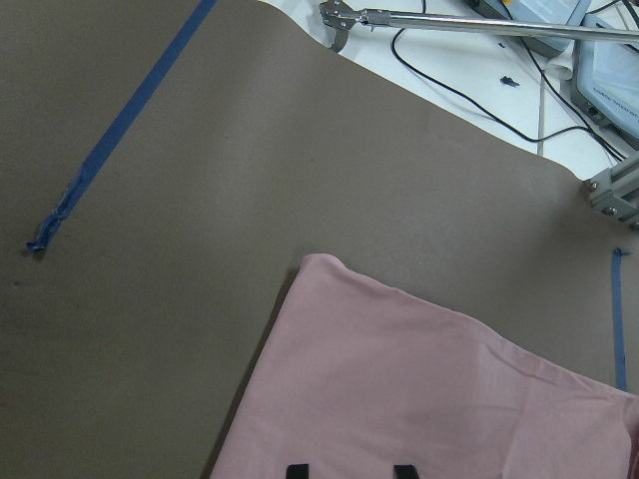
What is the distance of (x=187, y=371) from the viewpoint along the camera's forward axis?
0.808 feet

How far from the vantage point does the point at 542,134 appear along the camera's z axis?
0.627 meters

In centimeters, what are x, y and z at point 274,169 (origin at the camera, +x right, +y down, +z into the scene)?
(-3.2, -5.0, 32.0)

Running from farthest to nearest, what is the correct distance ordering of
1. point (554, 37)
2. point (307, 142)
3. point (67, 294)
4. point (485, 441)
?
point (554, 37) → point (307, 142) → point (485, 441) → point (67, 294)

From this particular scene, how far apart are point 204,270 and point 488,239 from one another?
0.220 metres

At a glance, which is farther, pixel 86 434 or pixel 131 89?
pixel 131 89

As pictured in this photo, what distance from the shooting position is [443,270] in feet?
1.097

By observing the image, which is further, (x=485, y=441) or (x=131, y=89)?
(x=131, y=89)

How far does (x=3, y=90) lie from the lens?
10.88 inches

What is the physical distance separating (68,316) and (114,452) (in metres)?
0.071

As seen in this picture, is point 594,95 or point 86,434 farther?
point 594,95

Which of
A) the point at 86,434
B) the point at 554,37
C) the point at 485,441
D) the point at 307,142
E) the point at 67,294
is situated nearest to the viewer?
the point at 86,434

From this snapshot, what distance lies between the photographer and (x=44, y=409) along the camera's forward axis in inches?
8.56

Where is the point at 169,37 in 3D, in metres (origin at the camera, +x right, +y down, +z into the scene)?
(-0.110, -0.149, 0.337)

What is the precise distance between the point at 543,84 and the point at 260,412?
25.52 inches

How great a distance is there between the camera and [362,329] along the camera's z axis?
0.957ft

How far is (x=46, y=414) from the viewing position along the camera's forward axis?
21.7 cm

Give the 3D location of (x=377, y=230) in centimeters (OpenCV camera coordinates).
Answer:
(4.1, -0.9, 32.9)

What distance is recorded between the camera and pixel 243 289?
0.276m

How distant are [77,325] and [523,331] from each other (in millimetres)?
290

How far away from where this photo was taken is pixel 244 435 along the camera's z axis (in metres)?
0.240

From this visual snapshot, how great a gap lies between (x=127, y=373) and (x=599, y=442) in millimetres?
309

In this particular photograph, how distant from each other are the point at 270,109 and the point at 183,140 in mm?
71
